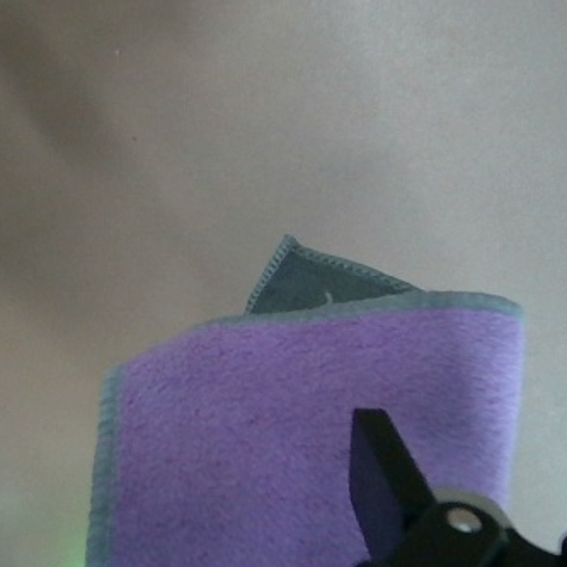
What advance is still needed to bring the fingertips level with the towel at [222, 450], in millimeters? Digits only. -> 26
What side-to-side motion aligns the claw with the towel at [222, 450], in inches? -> right: 0.7
